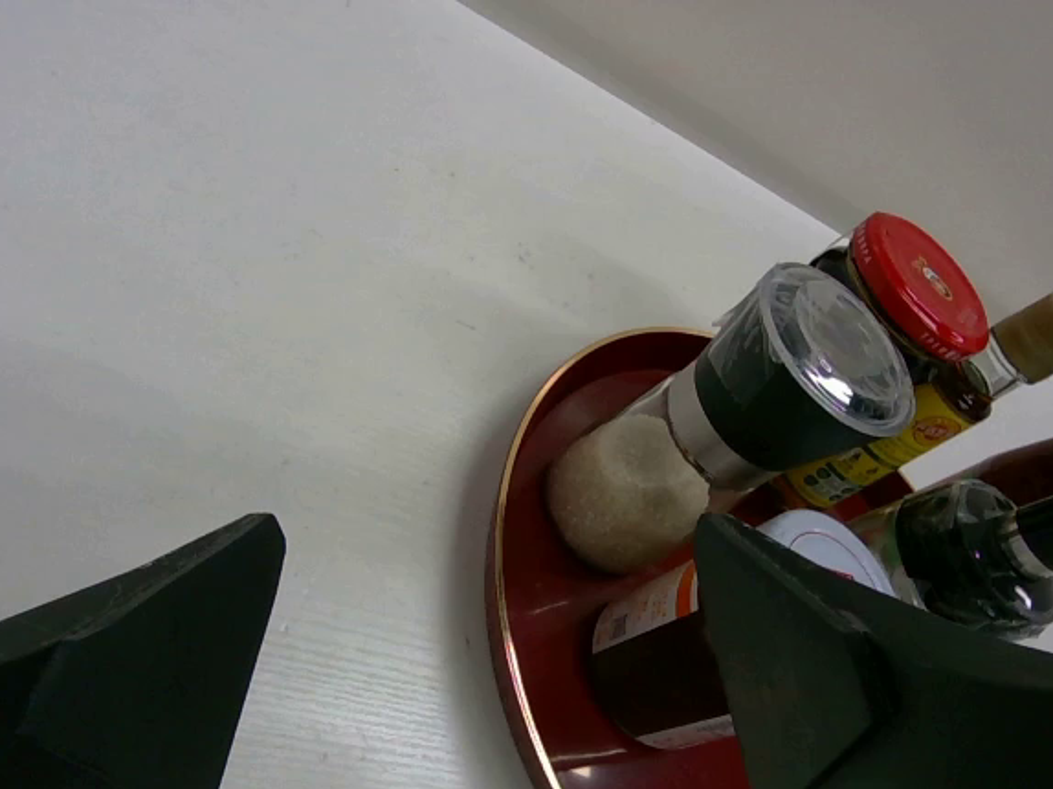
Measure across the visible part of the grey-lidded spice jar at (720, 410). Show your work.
Real span ≈ 13.7 cm
Endpoints: (549, 502), (881, 325)
Span in the image = sqrt((881 - 549)^2 + (502 - 325)^2) = 376 px
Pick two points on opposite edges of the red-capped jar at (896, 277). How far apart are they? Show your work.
Real span ≈ 6.2 cm
Endpoints: (855, 229), (966, 358)
Span in the image = sqrt((966 - 855)^2 + (358 - 229)^2) = 170 px
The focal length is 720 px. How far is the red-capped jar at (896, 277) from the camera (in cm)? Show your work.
Depth = focal length * real span / span in the image = 720 * 6.2 / 170 = 26.3 cm
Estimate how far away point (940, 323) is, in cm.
25.3
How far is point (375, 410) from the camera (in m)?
0.29
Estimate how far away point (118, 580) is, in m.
0.10
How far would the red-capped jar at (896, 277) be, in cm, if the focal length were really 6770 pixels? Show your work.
Depth = focal length * real span / span in the image = 6770 * 6.2 / 170 = 246.9 cm
